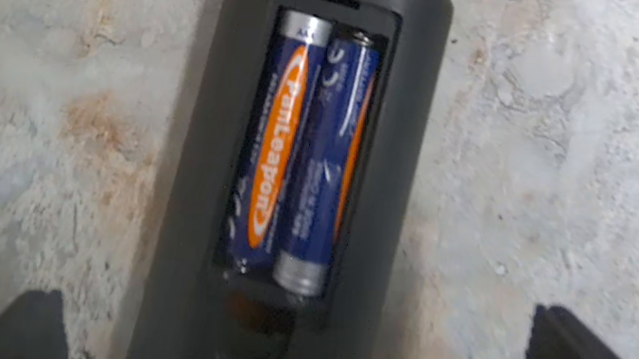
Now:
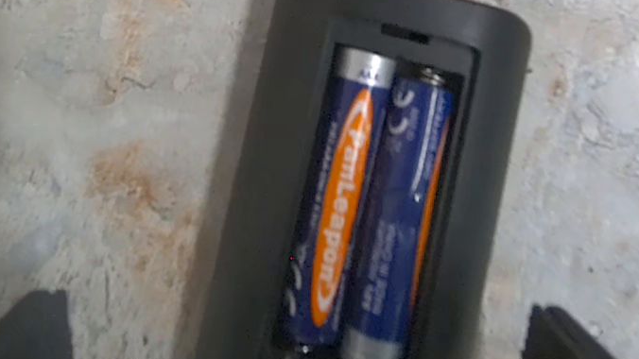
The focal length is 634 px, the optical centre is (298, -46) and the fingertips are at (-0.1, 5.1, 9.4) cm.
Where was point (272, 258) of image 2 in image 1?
[216, 189]
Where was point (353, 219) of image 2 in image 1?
[287, 157]
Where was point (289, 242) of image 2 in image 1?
[232, 175]
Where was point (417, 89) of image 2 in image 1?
[348, 48]
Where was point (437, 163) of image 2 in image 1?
[362, 112]
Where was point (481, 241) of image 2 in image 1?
[400, 182]
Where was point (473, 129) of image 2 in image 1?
[394, 84]
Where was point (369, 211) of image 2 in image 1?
[302, 151]
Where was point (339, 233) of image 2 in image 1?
[275, 169]
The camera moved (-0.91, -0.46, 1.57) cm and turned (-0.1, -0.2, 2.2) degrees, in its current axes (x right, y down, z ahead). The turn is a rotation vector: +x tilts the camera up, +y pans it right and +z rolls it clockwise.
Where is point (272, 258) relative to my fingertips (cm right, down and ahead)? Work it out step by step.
In image 1: (216, 189)
Lens distortion: small
Corrected for the turn = (216, 189) rotated by (0.1, 0.2, -2.2) degrees = (227, 191)
Shift in y = 191 − 258 = -67 px
Pixels from centre = 191 − (-46) = 237 px
Depth = (focal length × move down − pixels from centre × move ahead) ÷ shift = (634 × (-0.46) − 237 × 1.57) ÷ (-67) = (-291.64 − 372.09) ÷ (-67) = -663.73 ÷ (-67) = 9.9 cm
Right of the camera ≈ -0.4 cm
Down from the camera ≈ 4.4 cm
From the fingertips = (right, down, depth) − fingertips = (-0.4, 4.4, 9.9) − (-0.1, 5.1, 9.4) = (-0.3, -0.7, 0.5) cm
Would closing now pinch that exact spot? maybe
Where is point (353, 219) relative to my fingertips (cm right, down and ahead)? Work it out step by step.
In image 1: (287, 157)
Lens distortion: small
Corrected for the turn = (287, 157) rotated by (0.1, 0.2, -2.2) degrees = (297, 156)
Shift in y = 156 − 219 = -63 px
Pixels from centre = 156 − (-46) = 202 px
Depth = (focal length × move down − pixels from centre × move ahead) ÷ shift = (634 × (-0.46) − 202 × 1.57) ÷ (-63) = (-291.64 − 317.14) ÷ (-63) = -608.78 ÷ (-63) = 9.7 cm
Right of the camera ≈ 0.9 cm
Down from the camera ≈ 3.8 cm
From the fingertips = (right, down, depth) − fingertips = (0.9, 3.8, 9.7) − (-0.1, 5.1, 9.4) = (1.0, -1.3, 0.3) cm
Would closing now pinch that exact spot? maybe
